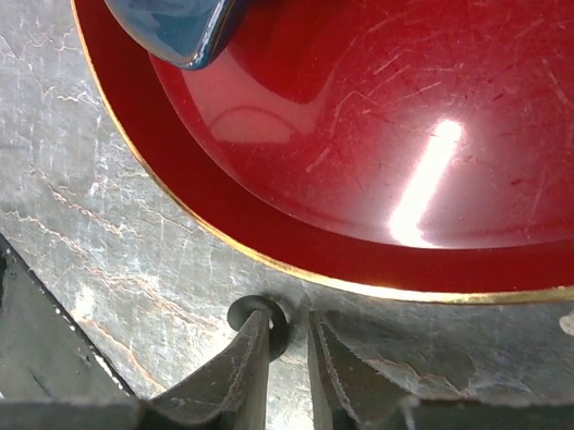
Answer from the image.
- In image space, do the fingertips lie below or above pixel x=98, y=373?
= above
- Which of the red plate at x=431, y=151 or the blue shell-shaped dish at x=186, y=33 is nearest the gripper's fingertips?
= red plate
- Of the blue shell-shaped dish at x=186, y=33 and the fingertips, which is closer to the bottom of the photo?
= the fingertips
